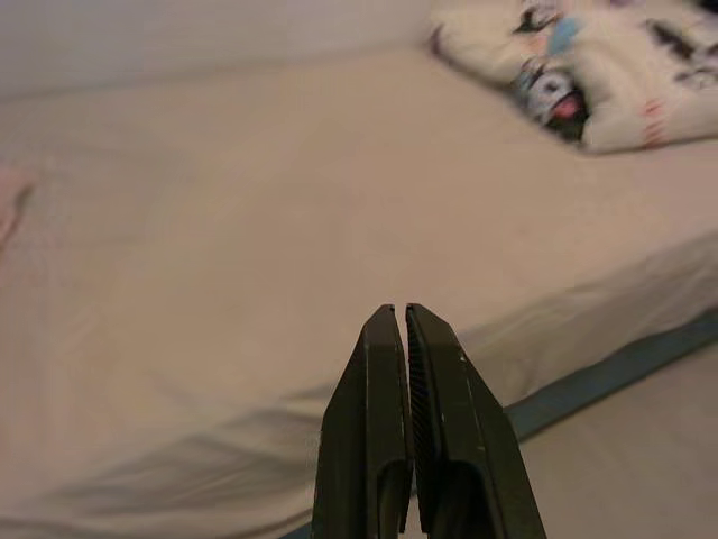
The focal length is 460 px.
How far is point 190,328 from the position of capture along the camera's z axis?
49.6 cm

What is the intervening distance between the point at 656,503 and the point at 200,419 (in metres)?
0.829

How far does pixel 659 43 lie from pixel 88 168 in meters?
1.041

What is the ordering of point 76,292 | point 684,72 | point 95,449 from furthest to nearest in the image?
point 684,72, point 76,292, point 95,449

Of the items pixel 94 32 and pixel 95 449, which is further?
pixel 94 32

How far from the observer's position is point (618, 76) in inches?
30.29

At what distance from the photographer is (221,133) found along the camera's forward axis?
0.820 m

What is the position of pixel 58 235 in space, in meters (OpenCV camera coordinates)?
(-0.400, -0.042, 0.607)

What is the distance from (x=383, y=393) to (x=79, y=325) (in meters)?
0.522

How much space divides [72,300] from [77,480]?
0.213m

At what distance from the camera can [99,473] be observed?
0.395m

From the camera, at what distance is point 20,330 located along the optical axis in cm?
48.8

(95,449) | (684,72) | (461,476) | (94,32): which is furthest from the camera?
(94,32)

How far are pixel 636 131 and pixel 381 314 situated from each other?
0.831 meters

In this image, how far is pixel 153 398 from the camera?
0.435 m

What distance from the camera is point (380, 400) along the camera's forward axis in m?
0.075

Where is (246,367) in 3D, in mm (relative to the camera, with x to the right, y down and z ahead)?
(-114, 103, 464)

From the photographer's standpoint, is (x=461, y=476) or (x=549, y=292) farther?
(x=549, y=292)

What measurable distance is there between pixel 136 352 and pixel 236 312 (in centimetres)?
10.8

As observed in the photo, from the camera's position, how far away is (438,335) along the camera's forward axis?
0.093 m

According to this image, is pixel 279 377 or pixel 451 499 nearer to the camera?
pixel 451 499

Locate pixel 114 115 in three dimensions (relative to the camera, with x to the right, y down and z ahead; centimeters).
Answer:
(-45.8, -28.4, 85.4)

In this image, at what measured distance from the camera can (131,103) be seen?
0.885 m
